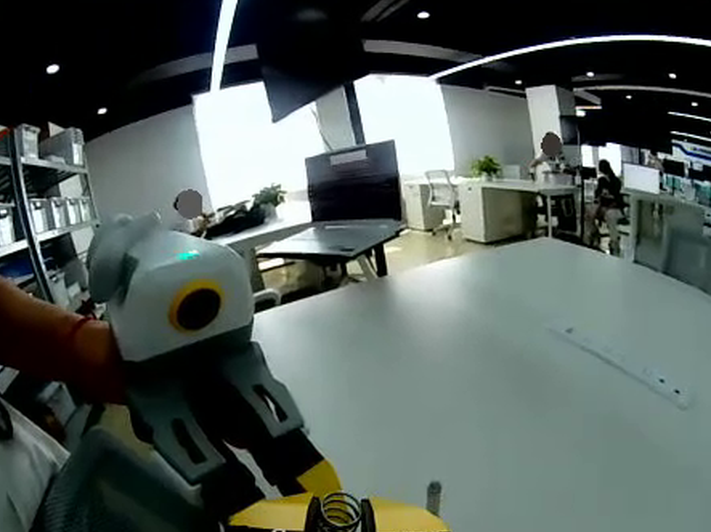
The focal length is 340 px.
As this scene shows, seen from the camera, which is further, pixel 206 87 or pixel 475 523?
pixel 206 87

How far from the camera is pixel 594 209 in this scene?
348.5cm

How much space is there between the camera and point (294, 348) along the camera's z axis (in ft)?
1.915

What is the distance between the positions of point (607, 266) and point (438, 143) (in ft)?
14.857

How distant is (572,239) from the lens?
371.7cm

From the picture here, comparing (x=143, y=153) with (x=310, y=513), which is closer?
(x=310, y=513)

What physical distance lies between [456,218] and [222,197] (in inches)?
117.24

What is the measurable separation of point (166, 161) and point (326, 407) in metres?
4.185

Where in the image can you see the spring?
(334, 529)

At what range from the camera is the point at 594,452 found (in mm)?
265

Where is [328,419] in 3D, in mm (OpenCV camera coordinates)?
(-33, 190, 393)

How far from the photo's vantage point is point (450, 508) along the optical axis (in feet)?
0.804

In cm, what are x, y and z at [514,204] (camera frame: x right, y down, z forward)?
(190.7, -81.9, 378.6)

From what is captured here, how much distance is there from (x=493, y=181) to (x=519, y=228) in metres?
0.648

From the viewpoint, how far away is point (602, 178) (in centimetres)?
330.0

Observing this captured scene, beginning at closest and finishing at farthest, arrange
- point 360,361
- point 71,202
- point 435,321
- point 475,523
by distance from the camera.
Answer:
1. point 475,523
2. point 360,361
3. point 435,321
4. point 71,202

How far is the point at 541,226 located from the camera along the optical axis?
157.73 inches

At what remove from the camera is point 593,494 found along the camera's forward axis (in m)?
0.217
